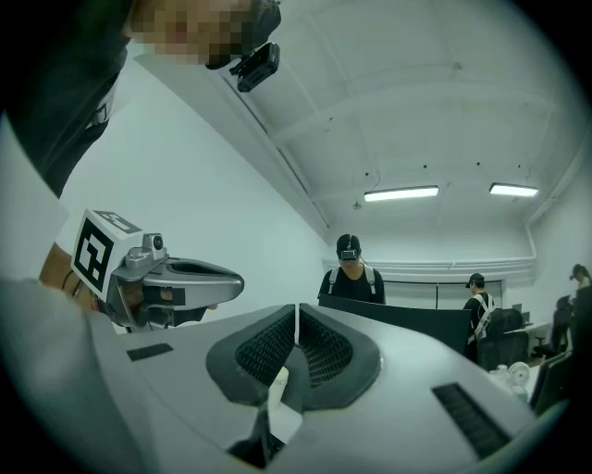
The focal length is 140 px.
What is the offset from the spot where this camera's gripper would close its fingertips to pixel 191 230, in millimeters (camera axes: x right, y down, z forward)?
(-896, -100, 902)

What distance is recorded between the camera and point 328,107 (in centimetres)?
147.1

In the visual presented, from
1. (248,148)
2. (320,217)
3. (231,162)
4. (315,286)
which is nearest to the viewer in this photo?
(231,162)

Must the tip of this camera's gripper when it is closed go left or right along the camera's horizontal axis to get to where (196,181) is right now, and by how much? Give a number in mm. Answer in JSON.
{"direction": "left", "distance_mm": 915}

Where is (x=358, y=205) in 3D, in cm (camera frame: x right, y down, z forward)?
(114.7, -57.2, 253.7)

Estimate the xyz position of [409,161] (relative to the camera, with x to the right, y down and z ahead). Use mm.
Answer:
(1893, -1272, 1854)

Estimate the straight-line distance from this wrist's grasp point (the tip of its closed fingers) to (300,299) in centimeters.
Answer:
247.4

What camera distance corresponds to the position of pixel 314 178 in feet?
9.540

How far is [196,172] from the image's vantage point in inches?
41.13

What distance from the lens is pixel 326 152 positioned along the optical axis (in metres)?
2.304

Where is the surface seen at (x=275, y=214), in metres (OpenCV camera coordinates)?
(-0.341, -0.307, 1.974)

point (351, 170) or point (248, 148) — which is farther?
point (351, 170)

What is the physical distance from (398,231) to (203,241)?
3689mm

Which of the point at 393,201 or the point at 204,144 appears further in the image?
the point at 393,201

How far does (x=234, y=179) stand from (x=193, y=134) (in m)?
0.630

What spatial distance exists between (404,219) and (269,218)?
3.148 meters

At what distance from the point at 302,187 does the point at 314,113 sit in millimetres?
1546

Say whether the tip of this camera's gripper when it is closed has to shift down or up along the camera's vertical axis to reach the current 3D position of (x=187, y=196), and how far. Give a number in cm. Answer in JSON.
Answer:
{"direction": "up", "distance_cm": 38.5}

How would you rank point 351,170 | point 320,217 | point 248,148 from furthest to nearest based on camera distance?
point 320,217 → point 351,170 → point 248,148

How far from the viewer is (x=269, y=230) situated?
1.846 m

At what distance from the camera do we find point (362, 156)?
215.8cm

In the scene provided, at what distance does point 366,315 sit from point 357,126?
2444 millimetres

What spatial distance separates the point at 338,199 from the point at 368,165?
1138mm

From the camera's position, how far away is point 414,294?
2512 millimetres

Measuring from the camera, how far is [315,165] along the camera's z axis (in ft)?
8.564

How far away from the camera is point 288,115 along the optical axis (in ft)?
6.086

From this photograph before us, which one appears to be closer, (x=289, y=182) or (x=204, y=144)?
(x=204, y=144)
